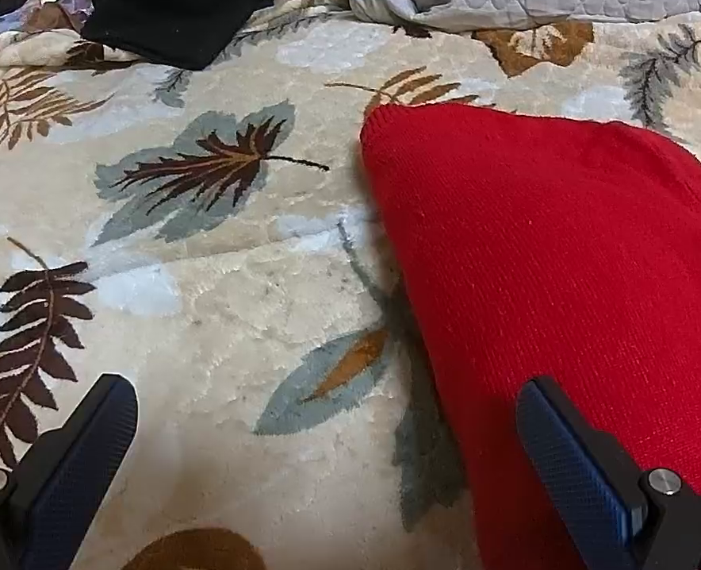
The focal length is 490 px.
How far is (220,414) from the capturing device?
190mm

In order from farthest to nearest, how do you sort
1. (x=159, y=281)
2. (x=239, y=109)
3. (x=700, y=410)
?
(x=239, y=109) > (x=159, y=281) > (x=700, y=410)

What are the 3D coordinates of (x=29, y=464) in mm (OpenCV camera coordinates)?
(-59, 35, 72)

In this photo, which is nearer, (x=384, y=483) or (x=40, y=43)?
(x=384, y=483)

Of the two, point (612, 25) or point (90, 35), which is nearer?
point (612, 25)

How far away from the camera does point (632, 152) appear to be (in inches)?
8.36

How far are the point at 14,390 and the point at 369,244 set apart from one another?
194mm

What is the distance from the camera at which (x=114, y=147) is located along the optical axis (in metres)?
0.319

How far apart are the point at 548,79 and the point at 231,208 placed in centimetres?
26.7

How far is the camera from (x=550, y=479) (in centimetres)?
9.3

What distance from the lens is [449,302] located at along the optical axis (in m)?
0.165

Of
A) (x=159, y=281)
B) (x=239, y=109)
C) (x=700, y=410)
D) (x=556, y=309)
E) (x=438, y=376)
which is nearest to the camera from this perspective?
(x=700, y=410)

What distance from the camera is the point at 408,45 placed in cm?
38.5

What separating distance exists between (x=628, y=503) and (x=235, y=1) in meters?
0.511

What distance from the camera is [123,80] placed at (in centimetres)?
38.3

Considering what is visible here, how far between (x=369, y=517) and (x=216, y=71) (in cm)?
37.1

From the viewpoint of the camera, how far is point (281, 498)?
0.167 m

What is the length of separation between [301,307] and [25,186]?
236 millimetres

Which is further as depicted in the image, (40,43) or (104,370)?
(40,43)

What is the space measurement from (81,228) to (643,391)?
29.2cm

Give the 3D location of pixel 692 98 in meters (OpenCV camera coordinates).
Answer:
(0.300, -0.151, 0.322)

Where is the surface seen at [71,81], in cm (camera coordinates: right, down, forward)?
(-27.2, -19.5, 38.9)

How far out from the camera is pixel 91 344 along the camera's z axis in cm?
21.3
